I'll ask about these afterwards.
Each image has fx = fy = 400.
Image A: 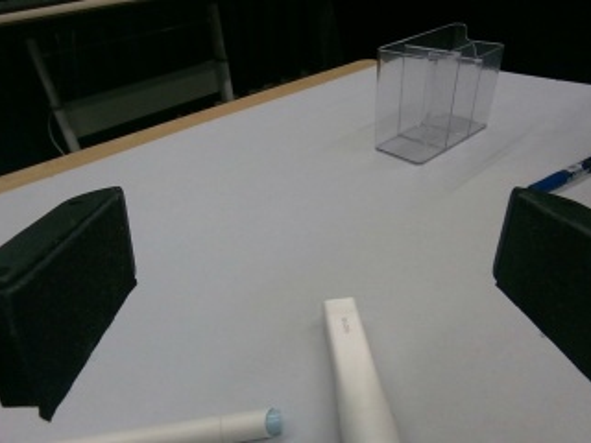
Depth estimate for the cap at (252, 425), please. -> The depth is 0.186 m.
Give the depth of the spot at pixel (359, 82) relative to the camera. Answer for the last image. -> It's roughly 0.653 m from the lens.
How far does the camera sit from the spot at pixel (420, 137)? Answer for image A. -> Maybe 0.397 m.
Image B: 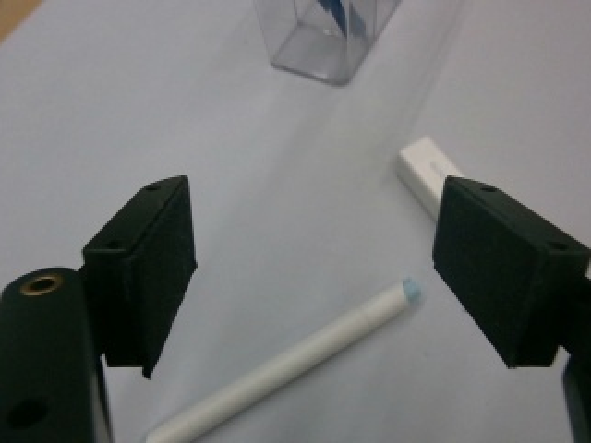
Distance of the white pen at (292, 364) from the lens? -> It's 0.183 m away.
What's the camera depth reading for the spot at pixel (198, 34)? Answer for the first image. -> The spot at pixel (198, 34) sits about 1.981 m away.
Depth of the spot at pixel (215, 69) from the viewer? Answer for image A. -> The depth is 1.874 m.
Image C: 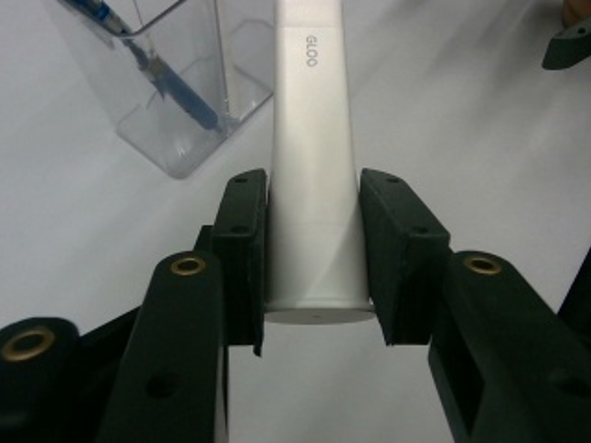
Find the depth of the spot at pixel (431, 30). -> 0.294 m or so.
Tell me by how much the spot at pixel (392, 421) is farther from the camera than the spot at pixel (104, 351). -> It's 0.120 m deeper.
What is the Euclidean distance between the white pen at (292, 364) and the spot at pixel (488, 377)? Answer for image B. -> Roughly 0.086 m in a straight line.
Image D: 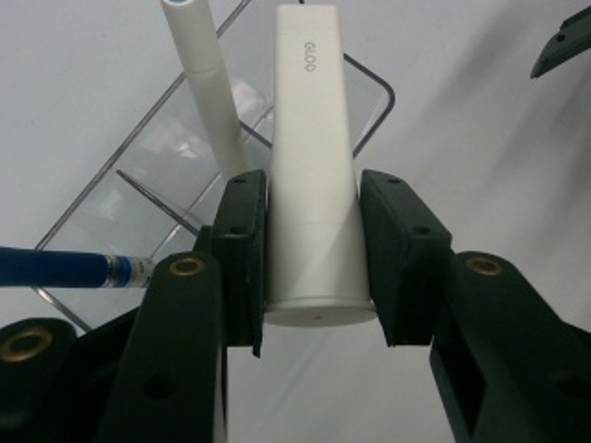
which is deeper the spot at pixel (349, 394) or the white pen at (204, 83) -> The spot at pixel (349, 394) is further.
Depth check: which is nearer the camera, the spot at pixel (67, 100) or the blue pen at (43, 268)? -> The blue pen at (43, 268) is nearer.
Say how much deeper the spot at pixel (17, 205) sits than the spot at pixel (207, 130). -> Roughly 0.081 m farther from the camera.
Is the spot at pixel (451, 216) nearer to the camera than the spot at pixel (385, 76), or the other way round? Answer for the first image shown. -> The spot at pixel (451, 216), it seems.
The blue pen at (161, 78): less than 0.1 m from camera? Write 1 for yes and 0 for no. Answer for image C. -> 0
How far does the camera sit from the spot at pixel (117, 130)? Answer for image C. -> Looks like 0.234 m.
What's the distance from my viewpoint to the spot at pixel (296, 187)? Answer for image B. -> Depth: 0.233 m.
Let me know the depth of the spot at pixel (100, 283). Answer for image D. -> The spot at pixel (100, 283) sits about 0.132 m away.
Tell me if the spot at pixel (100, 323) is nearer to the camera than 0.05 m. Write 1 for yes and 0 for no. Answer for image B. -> 0
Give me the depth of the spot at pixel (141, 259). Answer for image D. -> The spot at pixel (141, 259) sits about 0.148 m away.
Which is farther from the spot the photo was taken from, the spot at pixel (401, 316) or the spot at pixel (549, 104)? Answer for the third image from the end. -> My answer is the spot at pixel (549, 104).
